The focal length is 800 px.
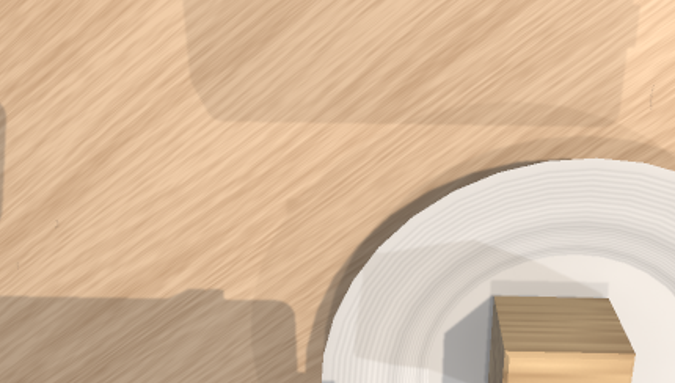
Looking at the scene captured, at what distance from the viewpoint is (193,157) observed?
0.910ft

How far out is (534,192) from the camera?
0.26 metres

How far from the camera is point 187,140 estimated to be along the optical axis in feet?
0.90

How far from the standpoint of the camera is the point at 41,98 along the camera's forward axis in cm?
27.5

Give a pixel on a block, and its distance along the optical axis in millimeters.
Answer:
(562, 374), 242 millimeters

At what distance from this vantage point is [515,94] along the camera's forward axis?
260mm

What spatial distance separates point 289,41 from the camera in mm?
261

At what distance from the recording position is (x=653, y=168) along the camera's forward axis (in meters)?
0.25

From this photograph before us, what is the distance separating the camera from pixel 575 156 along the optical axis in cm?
26.4
